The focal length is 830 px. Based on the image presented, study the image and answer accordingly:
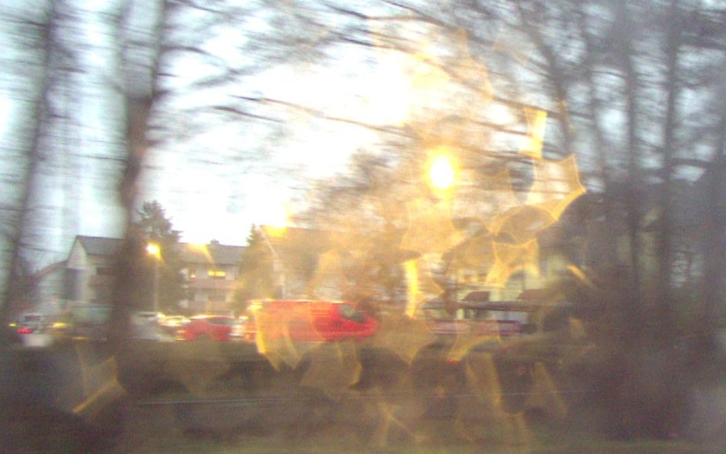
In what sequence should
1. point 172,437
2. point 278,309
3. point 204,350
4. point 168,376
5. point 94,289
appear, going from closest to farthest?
1. point 94,289
2. point 172,437
3. point 168,376
4. point 204,350
5. point 278,309

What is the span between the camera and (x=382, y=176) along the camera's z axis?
1633cm

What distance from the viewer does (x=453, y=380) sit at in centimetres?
1490

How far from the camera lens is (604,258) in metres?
13.7

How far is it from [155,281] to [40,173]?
4.93 feet

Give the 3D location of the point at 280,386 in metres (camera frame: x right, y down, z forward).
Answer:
(-1.34, 2.54, 13.72)

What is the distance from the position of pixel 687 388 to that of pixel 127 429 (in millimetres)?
9778

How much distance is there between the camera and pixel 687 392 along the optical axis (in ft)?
45.9

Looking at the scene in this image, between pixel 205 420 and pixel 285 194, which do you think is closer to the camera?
pixel 205 420

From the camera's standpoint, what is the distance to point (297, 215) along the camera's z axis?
15841mm

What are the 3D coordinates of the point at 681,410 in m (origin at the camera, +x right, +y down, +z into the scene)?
(5.59, 3.08, 13.80)

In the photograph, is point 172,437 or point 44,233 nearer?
point 44,233

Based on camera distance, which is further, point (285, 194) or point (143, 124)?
point (285, 194)

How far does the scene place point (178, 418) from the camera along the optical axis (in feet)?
41.7

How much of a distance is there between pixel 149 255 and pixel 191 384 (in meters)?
4.68

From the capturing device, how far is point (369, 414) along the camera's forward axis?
13611 mm

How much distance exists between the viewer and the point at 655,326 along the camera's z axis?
1407 centimetres

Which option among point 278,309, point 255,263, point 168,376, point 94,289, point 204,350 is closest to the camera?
point 94,289

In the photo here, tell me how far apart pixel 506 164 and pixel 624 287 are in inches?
142

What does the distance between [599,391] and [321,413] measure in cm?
480

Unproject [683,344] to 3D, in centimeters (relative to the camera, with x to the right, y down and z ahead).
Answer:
(549, 190, 1354)

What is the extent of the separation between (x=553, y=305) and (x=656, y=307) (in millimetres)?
27888

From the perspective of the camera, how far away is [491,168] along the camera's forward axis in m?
16.9
